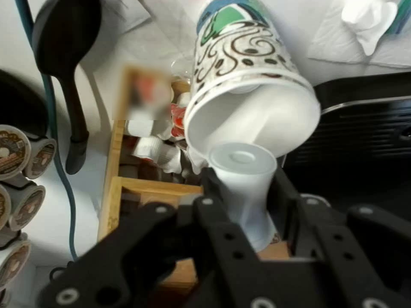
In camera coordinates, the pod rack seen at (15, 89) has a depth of 31.1 centimetres.
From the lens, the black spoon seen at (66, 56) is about 26.0 centimetres away.
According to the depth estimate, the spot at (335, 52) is 31.5 centimetres from the camera.
